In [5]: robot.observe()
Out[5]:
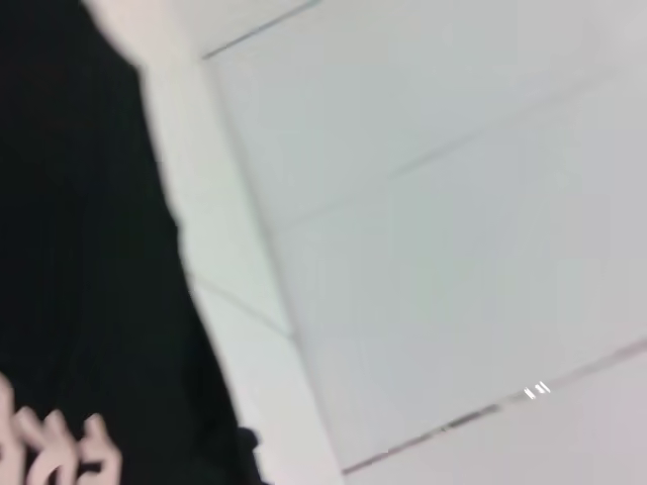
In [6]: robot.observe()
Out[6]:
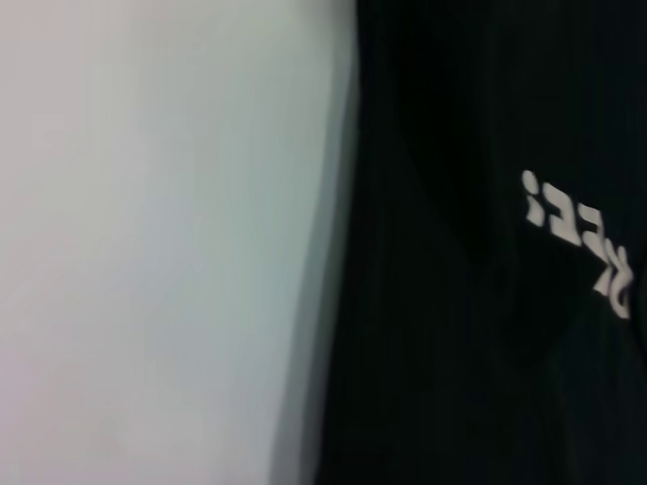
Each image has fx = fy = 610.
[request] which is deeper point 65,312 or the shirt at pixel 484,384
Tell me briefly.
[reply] I think the shirt at pixel 484,384.
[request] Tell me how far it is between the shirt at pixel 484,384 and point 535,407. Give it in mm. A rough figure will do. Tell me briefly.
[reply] About 42 mm.
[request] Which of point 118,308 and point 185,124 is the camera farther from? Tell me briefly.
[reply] I think point 185,124.
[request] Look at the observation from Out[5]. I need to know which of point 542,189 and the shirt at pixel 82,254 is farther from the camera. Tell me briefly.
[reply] I'd go with point 542,189.
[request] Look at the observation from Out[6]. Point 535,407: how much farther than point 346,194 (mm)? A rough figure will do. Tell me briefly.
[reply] Depth difference is 56 mm.
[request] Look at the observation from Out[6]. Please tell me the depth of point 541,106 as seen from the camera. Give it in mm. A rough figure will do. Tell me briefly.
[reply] That's 360 mm.
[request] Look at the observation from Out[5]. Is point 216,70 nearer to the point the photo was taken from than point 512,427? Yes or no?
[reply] No
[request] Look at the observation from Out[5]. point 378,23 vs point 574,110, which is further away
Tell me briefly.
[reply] I'd go with point 378,23.
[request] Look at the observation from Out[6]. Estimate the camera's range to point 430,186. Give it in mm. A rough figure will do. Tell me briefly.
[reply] Estimated at 261 mm.
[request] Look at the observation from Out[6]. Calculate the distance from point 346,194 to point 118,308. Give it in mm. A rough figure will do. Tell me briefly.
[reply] approx 103 mm
